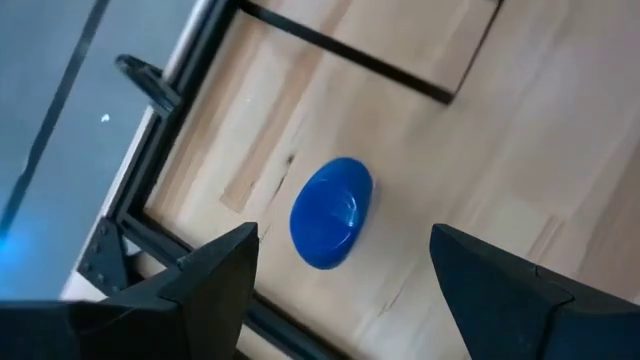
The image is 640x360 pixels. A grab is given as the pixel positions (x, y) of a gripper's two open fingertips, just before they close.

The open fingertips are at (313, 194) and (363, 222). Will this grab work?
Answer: No

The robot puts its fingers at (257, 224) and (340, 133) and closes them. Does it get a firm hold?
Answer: No

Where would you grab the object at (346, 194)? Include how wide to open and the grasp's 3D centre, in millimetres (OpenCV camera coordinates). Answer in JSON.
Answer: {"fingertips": [[295, 184], [382, 232]], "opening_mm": 68, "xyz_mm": [11, 17, 222]}

